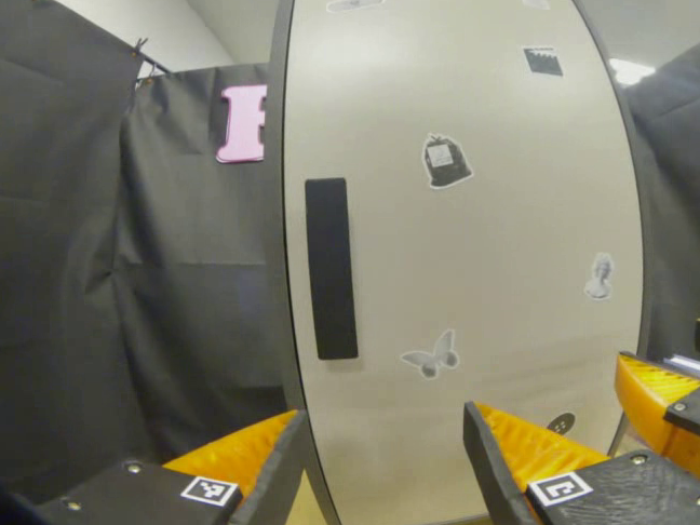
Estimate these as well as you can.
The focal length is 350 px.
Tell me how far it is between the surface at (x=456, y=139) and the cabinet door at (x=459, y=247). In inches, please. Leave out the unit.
4.4

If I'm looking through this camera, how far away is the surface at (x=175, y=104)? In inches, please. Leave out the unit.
41.3

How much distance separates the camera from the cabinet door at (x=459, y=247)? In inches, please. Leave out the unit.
11.4

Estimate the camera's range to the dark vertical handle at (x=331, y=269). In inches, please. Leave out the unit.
10.4

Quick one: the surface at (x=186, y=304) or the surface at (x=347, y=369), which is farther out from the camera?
surface at (x=186, y=304)

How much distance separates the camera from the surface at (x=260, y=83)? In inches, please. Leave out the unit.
44.9

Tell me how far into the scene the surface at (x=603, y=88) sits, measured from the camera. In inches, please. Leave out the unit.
11.0

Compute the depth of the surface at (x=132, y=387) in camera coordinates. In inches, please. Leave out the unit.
33.6

